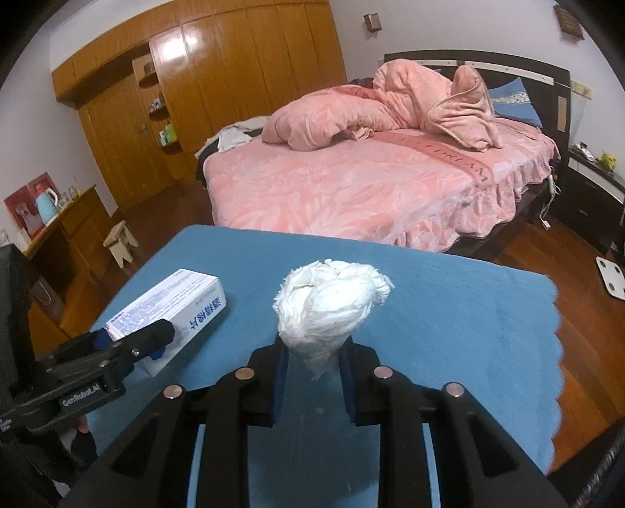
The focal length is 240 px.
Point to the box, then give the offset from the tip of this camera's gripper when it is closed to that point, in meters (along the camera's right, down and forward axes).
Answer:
[168,305], offset (-0.116, -0.006, 0.036)

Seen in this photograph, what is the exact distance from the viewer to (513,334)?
0.497 ft

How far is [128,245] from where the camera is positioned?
1585mm

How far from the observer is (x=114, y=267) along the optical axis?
1534 mm

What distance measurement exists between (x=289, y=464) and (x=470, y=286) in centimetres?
22.2

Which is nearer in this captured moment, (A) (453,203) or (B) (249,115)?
(A) (453,203)

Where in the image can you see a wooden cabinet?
(74, 235)

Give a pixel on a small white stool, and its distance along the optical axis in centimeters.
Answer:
(121,242), 140.2 centimeters

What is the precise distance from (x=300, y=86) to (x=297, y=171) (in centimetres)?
270.1

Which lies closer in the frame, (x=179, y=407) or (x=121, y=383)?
(x=179, y=407)

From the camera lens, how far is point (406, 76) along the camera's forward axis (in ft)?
2.397

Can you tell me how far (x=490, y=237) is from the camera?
23.16 inches

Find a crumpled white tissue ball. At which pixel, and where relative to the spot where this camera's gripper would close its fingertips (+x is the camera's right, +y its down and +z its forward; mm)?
[332,301], offset (6, -23, -37)

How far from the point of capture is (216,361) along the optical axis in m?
0.199

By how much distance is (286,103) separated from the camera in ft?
8.167

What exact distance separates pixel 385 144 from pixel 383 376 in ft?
2.681

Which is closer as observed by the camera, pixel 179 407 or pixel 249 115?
pixel 179 407

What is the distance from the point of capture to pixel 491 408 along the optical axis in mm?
117

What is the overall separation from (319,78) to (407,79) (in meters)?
2.414

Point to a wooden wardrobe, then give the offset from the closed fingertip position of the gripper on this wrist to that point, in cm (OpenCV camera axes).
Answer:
(219, 90), offset (-106.9, -205.1, 190.6)

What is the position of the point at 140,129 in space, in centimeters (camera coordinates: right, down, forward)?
(-228.2, -181.6, 215.5)

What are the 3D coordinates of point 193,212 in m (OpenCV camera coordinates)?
(-1.083, -0.495, 1.943)

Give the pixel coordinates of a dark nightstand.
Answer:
(594, 195)
